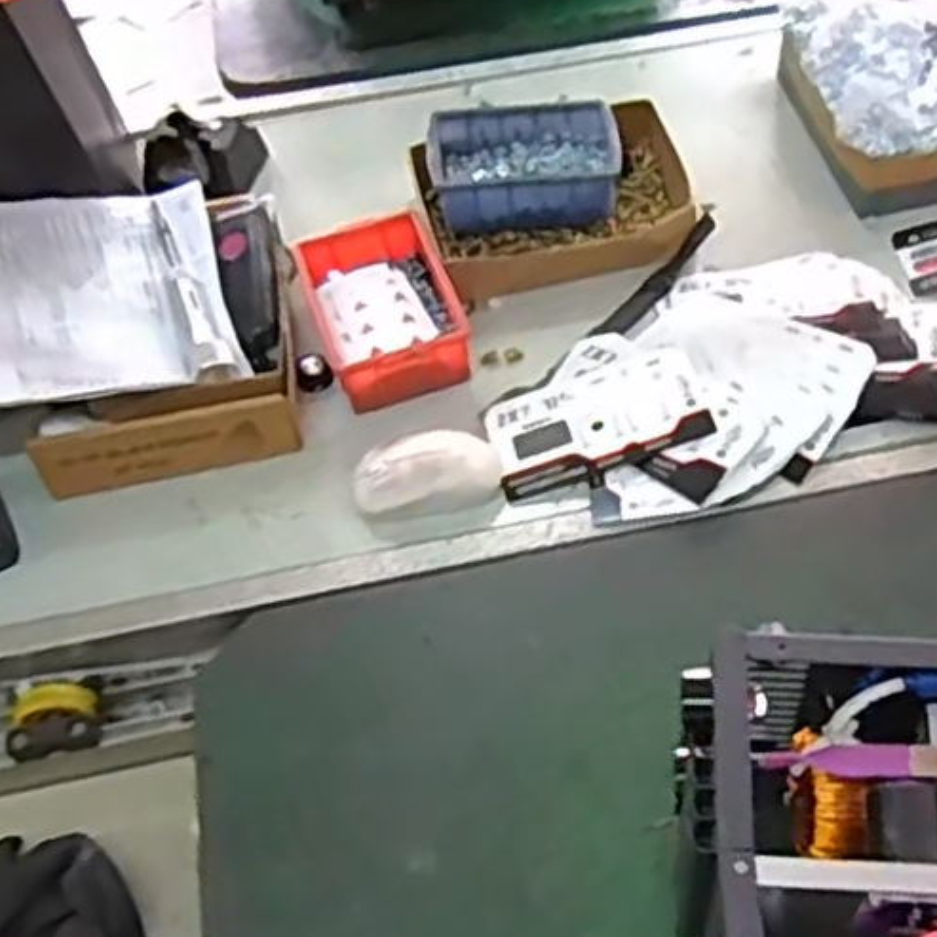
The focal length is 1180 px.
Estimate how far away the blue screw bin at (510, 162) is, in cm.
92.3
